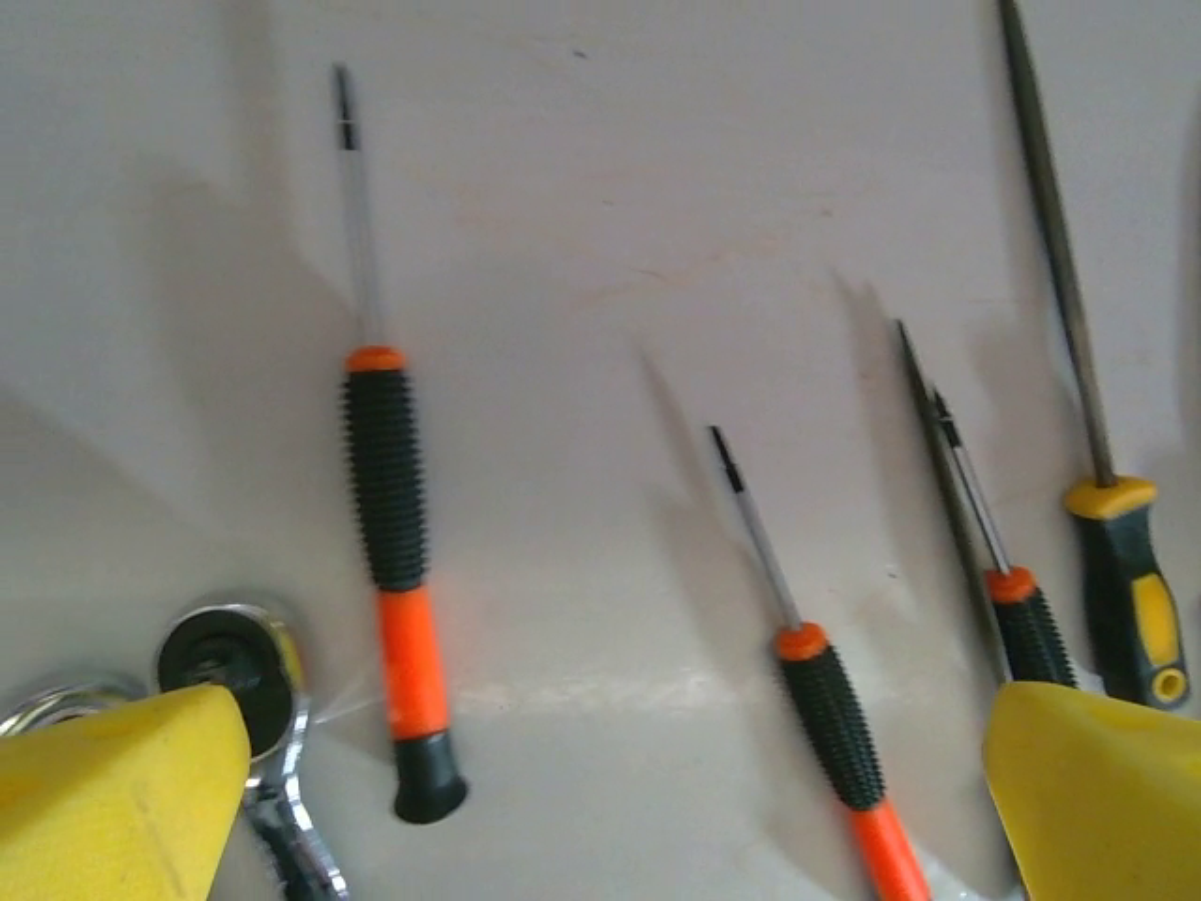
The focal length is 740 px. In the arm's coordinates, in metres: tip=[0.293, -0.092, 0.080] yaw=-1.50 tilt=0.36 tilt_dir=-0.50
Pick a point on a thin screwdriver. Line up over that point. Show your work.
Thin screwdriver: pixel (828, 708)
Spot straight below the gripper: (552, 571)
Error right in the image ≈ 0.060 m
Error up in the image ≈ -0.034 m
Image right, in the arm's axes = (cos(yaw), sin(yaw)) = (cos(-1.50), sin(-1.50)) = (0.071, -0.997)
Image up, in the arm's axes = (-sin(yaw), cos(yaw)) = (0.997, 0.071)
Move = error right × image right + error up × image up = 0.060 × (0.071, -0.997) + (-0.034) × (0.997, 0.071) = (-0.030, -0.062) m
New position = tip + move = (0.293, -0.092) + (-0.030, -0.062) = (0.263, -0.154) m
Distance to move = √((-0.030)² + (-0.062)²) = 0.069 m
Lined up to begin with (within 0.02 m)? 0.069 ≥ 0.02, so no
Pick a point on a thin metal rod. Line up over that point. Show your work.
Thin metal rod: pixel (1023, 89)
Spot straight below the gripper: (552, 571)
Error right in the image ≈ 0.102 m
Error up in the image ≈ 0.099 m
Image right, in the arm's axes = (cos(yaw), sin(yaw)) = (cos(-1.50), sin(-1.50)) = (0.071, -0.997)
Image up, in the arm's axes = (-sin(yaw), cos(yaw)) = (0.997, 0.071)
Move = error right × image right + error up × image up = 0.102 × (0.071, -0.997) + 0.099 × (0.997, 0.071) = (0.106, -0.095) m
New position = tip + move = (0.293, -0.092) + (0.106, -0.095) = (0.399, -0.187) m
Distance to move = √(0.106² + (-0.095)²) = 0.142 m
Lined up to begin with (within 0.02 m)? 0.142 ≥ 0.02, so no
